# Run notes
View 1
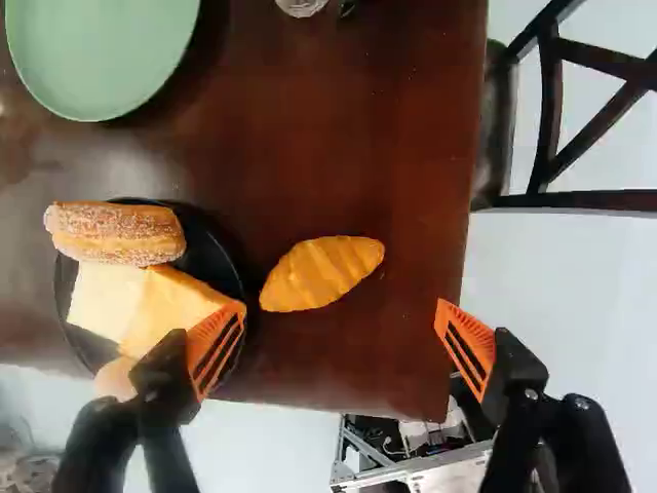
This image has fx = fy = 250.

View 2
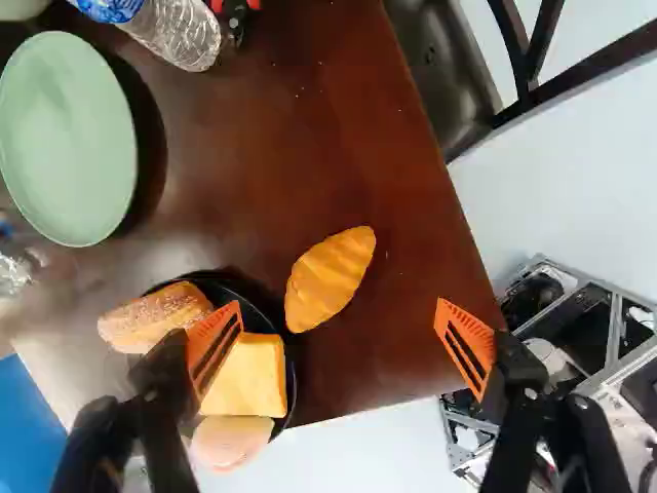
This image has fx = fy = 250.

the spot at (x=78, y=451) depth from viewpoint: 3.2 inches
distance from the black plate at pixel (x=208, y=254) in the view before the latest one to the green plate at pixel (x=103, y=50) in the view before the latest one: 9.9 inches
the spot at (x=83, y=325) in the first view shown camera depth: 11.3 inches
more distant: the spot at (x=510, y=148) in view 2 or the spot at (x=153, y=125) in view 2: the spot at (x=510, y=148) in view 2
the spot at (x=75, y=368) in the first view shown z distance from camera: 13.0 inches
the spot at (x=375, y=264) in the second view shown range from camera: 10.3 inches
